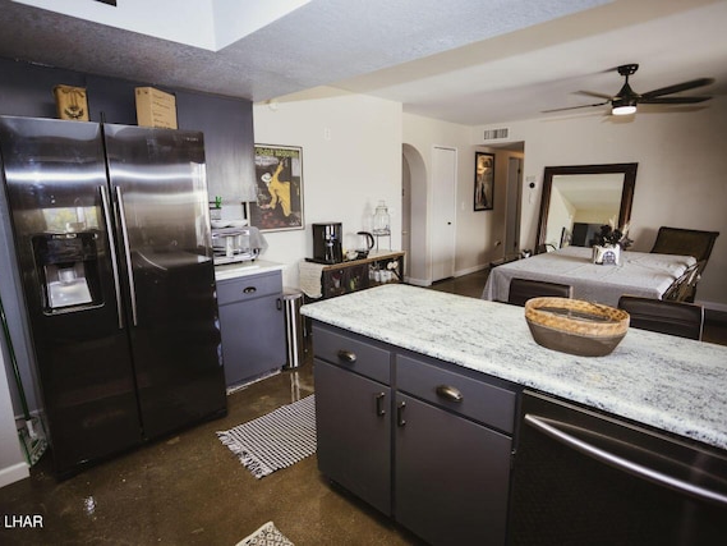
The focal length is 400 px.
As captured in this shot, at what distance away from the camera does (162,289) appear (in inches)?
88.9

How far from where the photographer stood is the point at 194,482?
6.82 ft

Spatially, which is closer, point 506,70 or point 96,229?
point 96,229

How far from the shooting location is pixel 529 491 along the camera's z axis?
1.22 metres

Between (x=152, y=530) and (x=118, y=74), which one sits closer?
(x=152, y=530)

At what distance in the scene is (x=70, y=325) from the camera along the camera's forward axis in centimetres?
198

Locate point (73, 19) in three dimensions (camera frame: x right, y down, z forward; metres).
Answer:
(-1.26, -1.10, 1.71)

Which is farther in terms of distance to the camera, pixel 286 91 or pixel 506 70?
pixel 506 70

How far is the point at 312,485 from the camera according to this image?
2.06 m

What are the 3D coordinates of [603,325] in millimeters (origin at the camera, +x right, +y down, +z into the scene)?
(751, 164, 1240)

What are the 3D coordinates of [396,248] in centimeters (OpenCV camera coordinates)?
(44, -32, 526)

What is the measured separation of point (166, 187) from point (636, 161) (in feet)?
18.8

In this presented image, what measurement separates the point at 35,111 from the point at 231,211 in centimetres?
138

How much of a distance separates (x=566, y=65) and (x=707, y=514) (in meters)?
3.56

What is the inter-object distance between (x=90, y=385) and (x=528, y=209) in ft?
20.3

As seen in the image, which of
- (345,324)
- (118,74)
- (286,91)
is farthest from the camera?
(286,91)

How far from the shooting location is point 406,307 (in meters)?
1.92

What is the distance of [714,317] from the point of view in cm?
470

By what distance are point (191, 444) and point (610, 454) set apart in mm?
2246

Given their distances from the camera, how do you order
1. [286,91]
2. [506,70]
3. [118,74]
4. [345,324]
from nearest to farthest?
[345,324] < [118,74] < [286,91] < [506,70]

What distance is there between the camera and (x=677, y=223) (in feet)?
16.7

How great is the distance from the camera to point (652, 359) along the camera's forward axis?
130 centimetres

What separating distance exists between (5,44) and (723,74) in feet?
18.4
